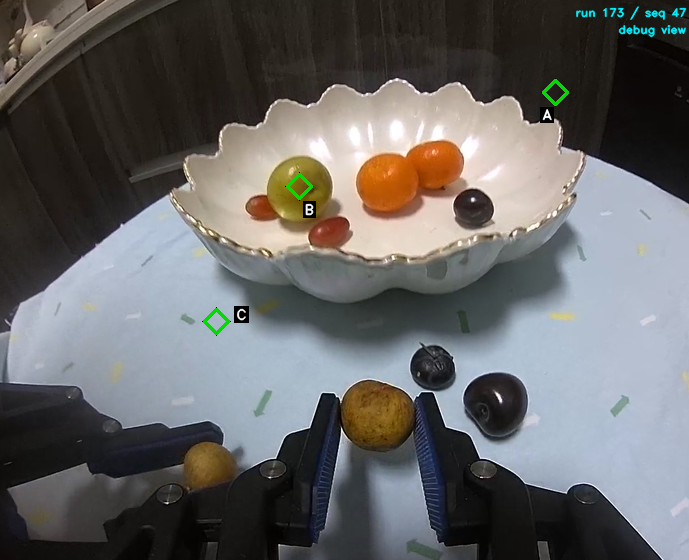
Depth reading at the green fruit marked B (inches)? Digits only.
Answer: 9.1
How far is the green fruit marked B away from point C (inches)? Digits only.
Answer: 4.1
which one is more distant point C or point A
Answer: point A
